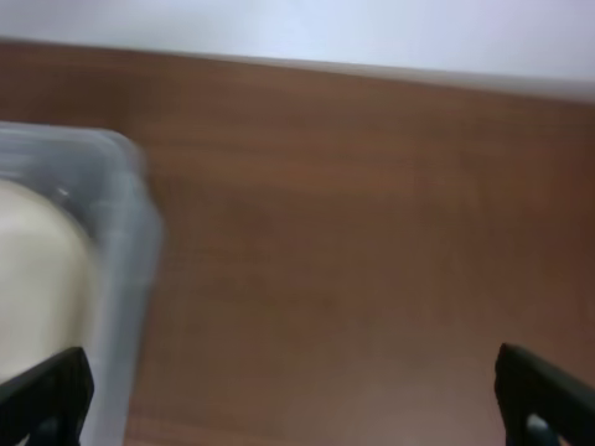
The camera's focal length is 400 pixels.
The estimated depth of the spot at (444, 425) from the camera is 14.5 inches.
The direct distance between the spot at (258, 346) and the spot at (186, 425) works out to 3.7 inches.
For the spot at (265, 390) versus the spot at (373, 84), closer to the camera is the spot at (265, 390).
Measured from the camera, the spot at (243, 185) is 16.6 inches away.
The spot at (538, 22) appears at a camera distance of 14.1 inches.
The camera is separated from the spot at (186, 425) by 14.1 inches.
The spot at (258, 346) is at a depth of 14.9 inches.
